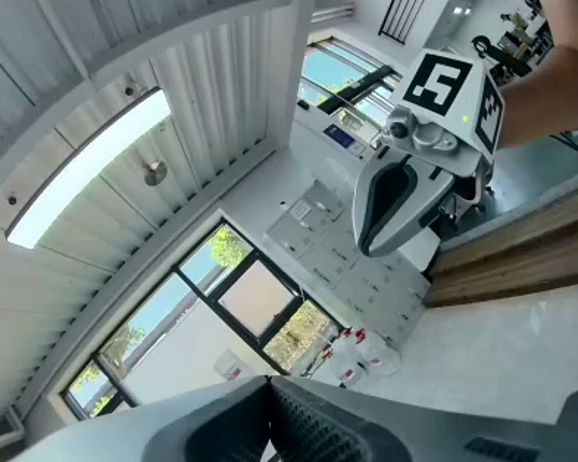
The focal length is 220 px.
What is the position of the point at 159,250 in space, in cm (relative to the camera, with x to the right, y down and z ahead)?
(-188.3, 24.8, 292.3)

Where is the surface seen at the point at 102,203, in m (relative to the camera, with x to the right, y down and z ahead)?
(-1.973, -0.364, 1.935)

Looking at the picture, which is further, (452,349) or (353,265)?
(353,265)

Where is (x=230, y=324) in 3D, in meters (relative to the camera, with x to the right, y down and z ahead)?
(-0.903, 1.438, 3.151)

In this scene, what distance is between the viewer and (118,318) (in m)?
2.695

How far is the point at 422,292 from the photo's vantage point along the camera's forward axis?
2.850 m

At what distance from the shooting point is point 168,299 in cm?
314.4

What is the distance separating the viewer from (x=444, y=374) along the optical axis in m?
1.603

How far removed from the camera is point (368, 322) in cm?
260.8

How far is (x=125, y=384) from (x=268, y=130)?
4.939 metres

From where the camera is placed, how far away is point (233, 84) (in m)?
2.481

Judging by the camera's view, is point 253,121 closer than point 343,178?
Yes

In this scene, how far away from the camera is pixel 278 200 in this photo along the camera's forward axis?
3633 millimetres

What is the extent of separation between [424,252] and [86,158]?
3841 mm

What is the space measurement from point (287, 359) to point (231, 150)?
3.447 meters

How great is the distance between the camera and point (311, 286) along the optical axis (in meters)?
3.045

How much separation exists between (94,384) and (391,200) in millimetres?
4746

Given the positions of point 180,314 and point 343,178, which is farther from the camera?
point 343,178

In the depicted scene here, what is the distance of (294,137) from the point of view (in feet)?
13.763

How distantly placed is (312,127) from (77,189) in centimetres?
411.8

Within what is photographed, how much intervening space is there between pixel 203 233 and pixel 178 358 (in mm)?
2073
